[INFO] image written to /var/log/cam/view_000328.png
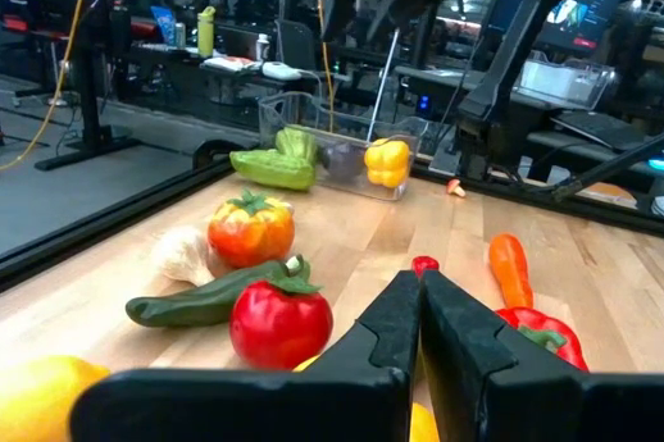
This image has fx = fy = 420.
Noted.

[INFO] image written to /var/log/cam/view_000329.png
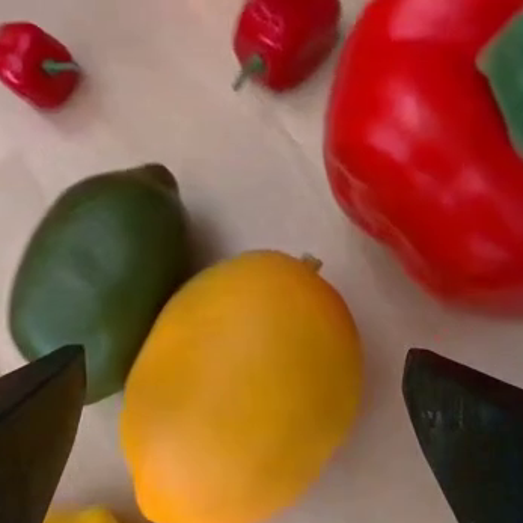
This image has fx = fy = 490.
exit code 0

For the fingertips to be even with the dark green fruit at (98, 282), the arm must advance 1.3 in.
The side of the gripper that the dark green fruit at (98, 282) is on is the left.
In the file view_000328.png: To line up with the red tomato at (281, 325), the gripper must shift left.
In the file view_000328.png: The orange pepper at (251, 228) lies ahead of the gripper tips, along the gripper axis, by 10.4 in.
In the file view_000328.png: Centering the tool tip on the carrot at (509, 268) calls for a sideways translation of 5.1 in to the right.
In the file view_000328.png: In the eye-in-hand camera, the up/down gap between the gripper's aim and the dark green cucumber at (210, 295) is 4.5 in down.
